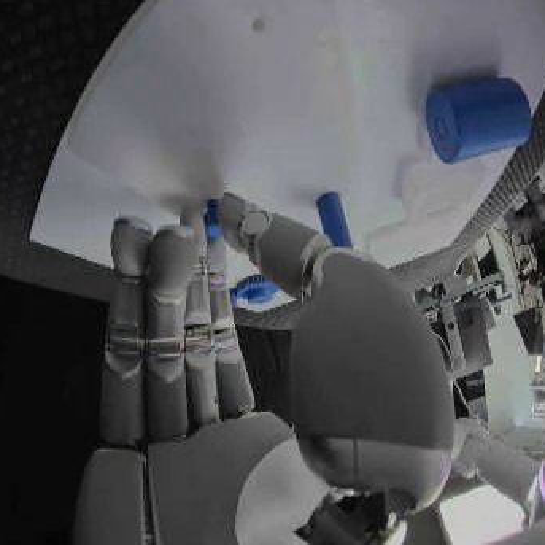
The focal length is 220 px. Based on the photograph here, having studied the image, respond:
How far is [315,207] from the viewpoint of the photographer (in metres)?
0.155

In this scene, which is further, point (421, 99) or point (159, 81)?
point (421, 99)

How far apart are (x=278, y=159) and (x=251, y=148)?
0.057 ft

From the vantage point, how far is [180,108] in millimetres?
75

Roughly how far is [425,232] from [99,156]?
31.1 centimetres

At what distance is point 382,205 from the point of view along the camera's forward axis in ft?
0.575

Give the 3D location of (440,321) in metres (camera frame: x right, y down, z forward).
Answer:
(1.066, 0.227, 1.096)

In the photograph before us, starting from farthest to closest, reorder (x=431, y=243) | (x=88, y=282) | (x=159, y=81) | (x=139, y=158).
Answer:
1. (x=431, y=243)
2. (x=88, y=282)
3. (x=139, y=158)
4. (x=159, y=81)

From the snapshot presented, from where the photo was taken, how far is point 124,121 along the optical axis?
0.220 feet

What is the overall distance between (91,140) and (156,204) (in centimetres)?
5.1

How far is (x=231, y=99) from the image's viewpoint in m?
0.080

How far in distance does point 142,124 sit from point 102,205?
2.54 inches

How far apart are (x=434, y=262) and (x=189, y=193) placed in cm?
49.4

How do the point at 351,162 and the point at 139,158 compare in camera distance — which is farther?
the point at 351,162

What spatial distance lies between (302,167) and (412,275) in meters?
0.454

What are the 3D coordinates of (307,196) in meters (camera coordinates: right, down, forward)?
(0.024, -0.042, 0.143)

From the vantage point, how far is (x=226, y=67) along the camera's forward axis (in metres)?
0.068

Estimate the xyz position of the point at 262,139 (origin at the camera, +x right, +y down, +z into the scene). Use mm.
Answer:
(-4, -54, 101)

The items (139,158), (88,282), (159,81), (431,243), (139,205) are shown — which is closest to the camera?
(159,81)

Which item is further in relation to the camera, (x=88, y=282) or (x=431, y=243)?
(x=431, y=243)

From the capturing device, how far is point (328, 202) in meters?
0.130

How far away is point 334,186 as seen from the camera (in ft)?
0.470

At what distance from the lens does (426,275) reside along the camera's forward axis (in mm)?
489
